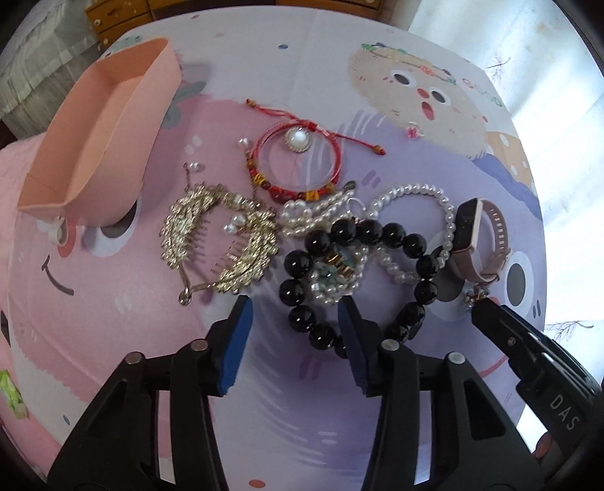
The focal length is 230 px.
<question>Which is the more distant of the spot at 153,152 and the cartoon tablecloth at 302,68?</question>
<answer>The cartoon tablecloth at 302,68</answer>
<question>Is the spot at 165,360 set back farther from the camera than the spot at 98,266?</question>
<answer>No</answer>
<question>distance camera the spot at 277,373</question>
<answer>~120 millimeters</answer>
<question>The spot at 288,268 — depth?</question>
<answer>~125 millimeters</answer>
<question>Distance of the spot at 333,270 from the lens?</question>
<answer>~129 millimeters</answer>
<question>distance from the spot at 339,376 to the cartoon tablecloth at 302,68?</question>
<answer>~250 millimeters</answer>
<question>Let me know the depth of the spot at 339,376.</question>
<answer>~121 millimeters</answer>
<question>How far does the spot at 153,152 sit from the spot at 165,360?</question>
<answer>~153 millimeters</answer>
